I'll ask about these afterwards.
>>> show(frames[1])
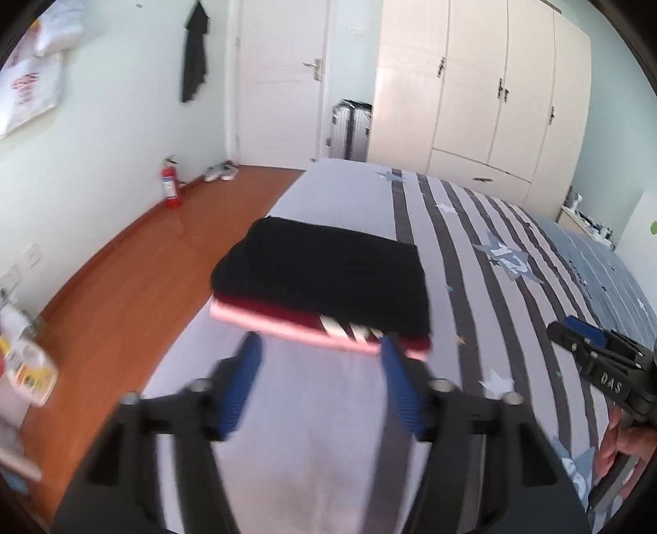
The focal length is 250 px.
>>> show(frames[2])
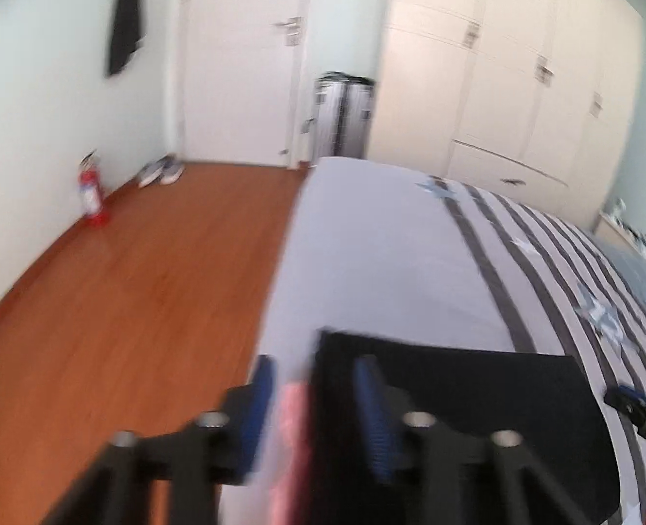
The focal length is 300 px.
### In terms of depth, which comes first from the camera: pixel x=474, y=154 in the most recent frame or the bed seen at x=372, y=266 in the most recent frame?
The bed seen at x=372, y=266 in the most recent frame

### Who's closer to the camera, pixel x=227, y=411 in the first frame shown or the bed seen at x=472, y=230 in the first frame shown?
Pixel x=227, y=411 in the first frame shown

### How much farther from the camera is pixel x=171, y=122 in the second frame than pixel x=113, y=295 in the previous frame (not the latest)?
0.771 m

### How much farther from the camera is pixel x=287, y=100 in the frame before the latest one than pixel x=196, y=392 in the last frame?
1.030 m

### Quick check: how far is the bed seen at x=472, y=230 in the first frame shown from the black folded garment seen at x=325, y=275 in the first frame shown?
0.483 m

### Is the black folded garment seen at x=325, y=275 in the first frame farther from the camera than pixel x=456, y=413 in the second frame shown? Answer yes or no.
Yes

